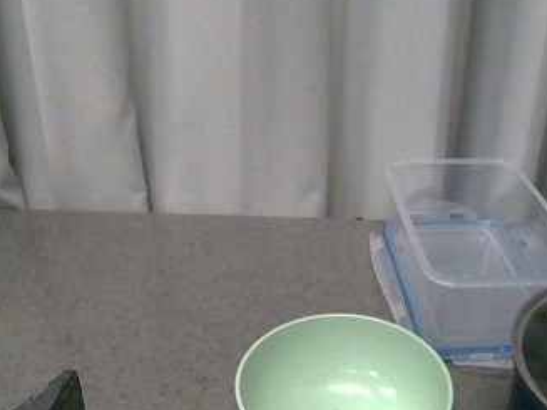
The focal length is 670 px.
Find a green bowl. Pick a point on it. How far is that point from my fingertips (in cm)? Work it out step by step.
Where the fingertips would meet: pixel (342, 387), depth: about 10.0 cm
Green bowl: pixel (343, 395), depth: about 46.1 cm
Forward = object depth - fingertip depth = 46.1 - 10.0 = 36.1 cm
Right of the fingertips: about 2.9 cm
Down from the fingertips: about 8.7 cm
Total distance = sqrt(forward^2 + right^2 + down^2) = sqrt(36.1^2 + 2.9^2 + 8.7^2) = 37.2 cm
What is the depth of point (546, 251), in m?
0.575
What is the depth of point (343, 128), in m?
0.671
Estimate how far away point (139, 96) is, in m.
0.657
